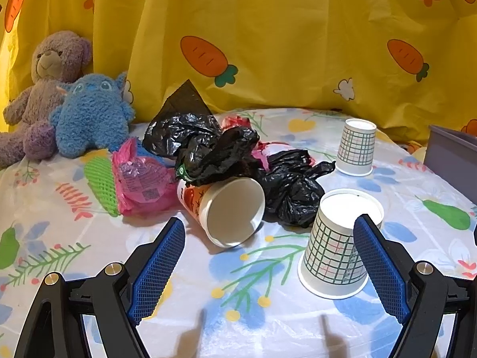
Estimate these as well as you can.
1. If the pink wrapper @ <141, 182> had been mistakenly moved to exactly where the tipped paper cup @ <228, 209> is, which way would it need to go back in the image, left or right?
left
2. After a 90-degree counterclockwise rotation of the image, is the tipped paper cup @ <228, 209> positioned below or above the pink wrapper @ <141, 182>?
above
